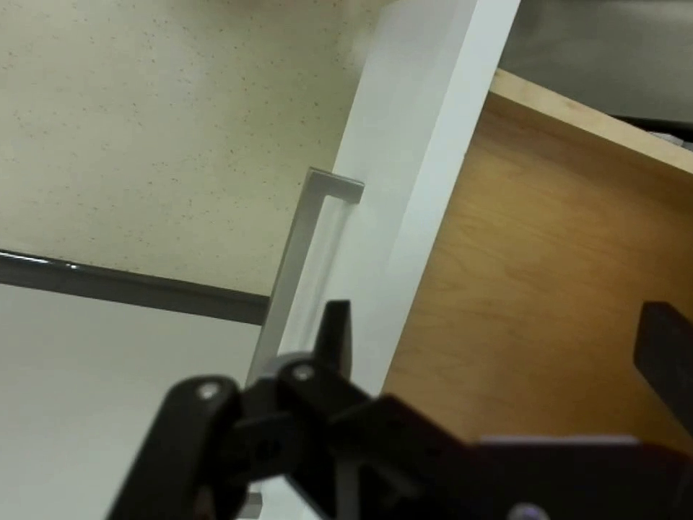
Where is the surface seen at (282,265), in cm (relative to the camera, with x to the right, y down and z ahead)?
(-3.7, 0.3, 31.8)

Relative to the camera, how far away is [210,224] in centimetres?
105.1

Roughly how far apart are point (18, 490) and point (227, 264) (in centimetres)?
58.9

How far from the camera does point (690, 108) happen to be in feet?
1.395

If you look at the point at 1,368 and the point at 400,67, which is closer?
the point at 400,67

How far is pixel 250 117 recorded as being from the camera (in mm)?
1004

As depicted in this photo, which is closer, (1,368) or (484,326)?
(484,326)

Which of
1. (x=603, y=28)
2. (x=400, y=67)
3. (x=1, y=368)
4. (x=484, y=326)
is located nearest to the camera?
(x=400, y=67)

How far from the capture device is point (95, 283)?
3.353 ft

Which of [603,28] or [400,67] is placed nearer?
[400,67]

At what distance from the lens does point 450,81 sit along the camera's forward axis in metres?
0.230

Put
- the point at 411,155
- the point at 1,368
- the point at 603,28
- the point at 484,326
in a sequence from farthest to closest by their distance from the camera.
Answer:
the point at 1,368 → the point at 603,28 → the point at 484,326 → the point at 411,155

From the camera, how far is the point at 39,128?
967mm

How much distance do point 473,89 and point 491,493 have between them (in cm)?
19.8

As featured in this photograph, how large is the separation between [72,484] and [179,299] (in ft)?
1.702

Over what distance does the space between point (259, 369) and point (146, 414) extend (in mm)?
452

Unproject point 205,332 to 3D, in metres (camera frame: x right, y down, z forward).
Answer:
(-0.254, 0.132, 0.987)

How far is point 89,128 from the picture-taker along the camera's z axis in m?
0.976

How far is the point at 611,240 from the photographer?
0.419 meters

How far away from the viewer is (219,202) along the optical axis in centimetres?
104.1

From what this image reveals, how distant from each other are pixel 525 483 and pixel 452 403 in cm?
36.8

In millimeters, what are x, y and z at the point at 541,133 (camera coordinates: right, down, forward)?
(141, -91, 373)

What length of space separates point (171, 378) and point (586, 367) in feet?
1.943
